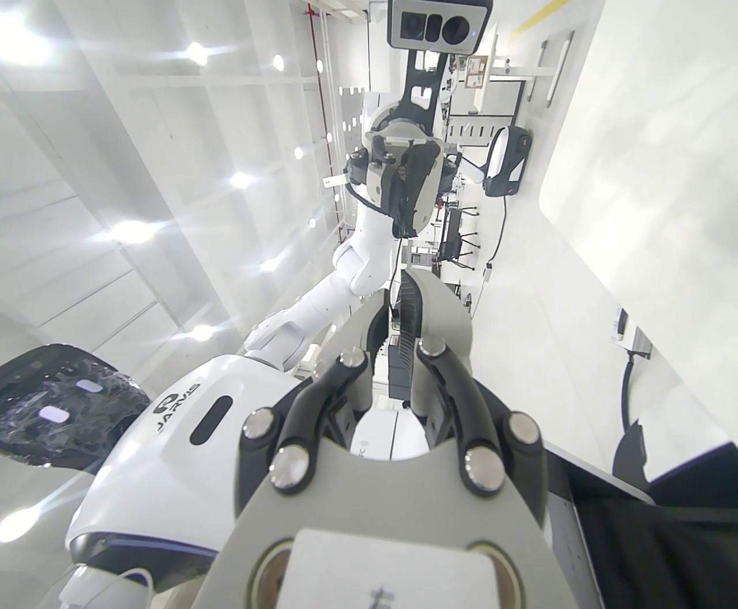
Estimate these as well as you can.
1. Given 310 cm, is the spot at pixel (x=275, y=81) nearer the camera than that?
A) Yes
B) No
B) No
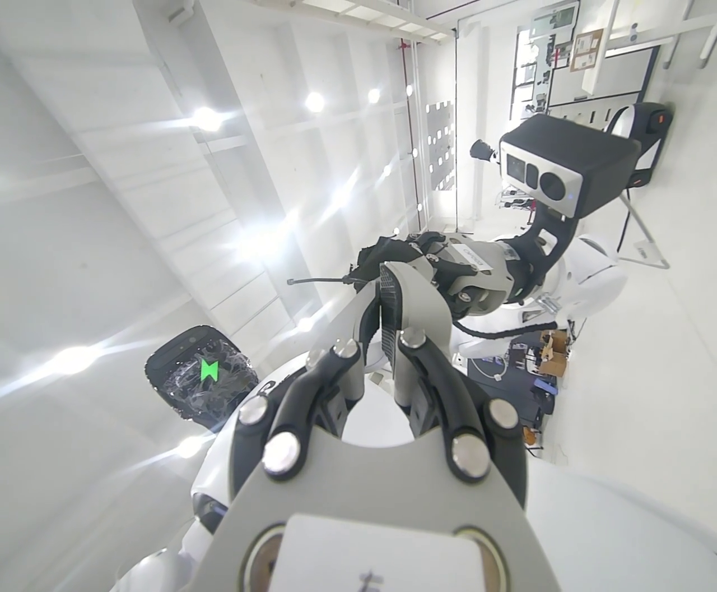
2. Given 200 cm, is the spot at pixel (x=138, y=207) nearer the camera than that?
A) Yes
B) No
B) No
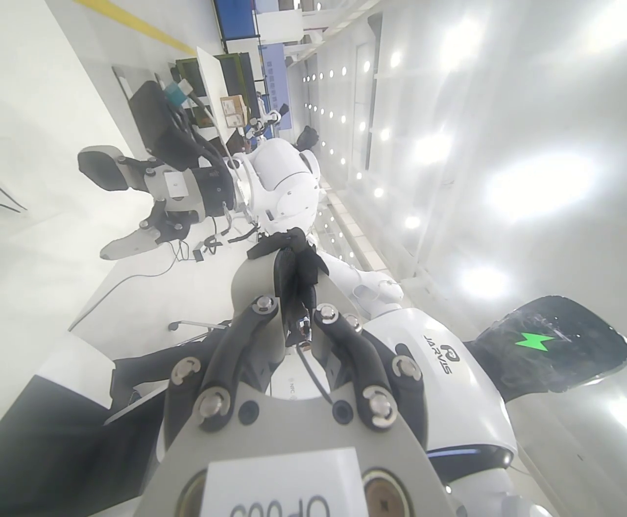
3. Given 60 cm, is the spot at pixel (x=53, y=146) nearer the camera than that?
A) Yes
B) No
A) Yes
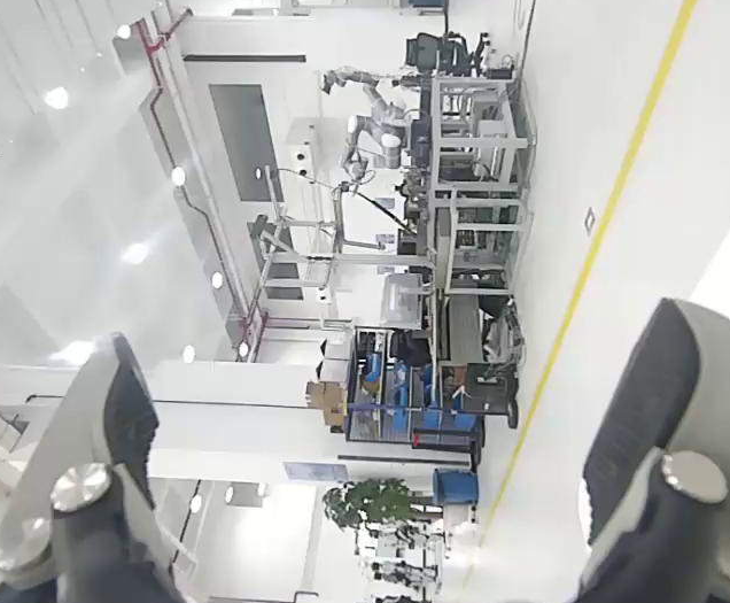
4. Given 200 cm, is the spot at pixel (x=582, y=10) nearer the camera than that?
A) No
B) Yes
A) No
